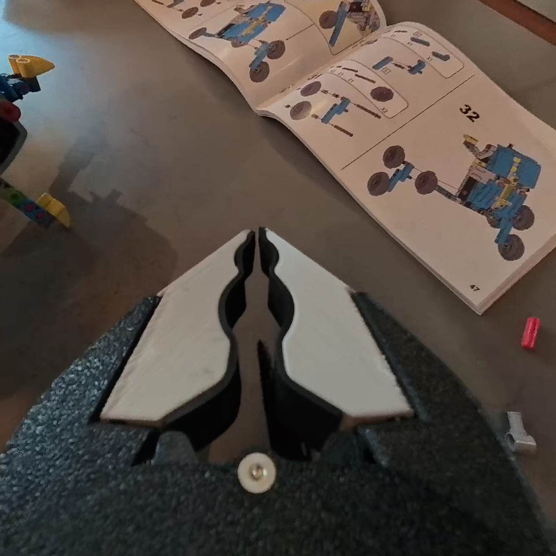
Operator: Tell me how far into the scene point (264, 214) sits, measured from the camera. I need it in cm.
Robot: ~19.3 centimetres.
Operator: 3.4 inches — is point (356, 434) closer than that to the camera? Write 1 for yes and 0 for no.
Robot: 1
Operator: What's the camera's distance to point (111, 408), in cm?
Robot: ~6.5 centimetres.
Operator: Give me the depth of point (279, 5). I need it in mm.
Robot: ~235 millimetres.
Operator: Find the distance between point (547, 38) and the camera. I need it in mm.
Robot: ~237 millimetres.
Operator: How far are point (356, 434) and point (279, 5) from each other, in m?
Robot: ~0.290 metres.
